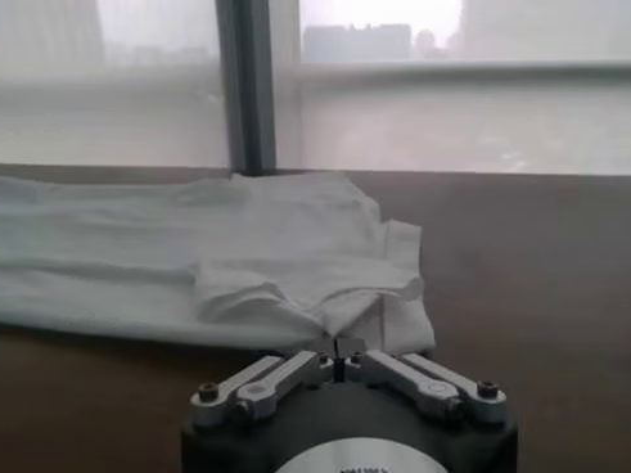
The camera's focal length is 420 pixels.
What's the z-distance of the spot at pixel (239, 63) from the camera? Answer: I'd estimate 87.2 cm.
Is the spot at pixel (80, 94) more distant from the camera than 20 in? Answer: Yes
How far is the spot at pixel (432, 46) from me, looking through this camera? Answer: Its depth is about 80.2 cm.
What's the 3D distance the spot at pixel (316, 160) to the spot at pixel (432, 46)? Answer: That's roughly 30.7 cm.
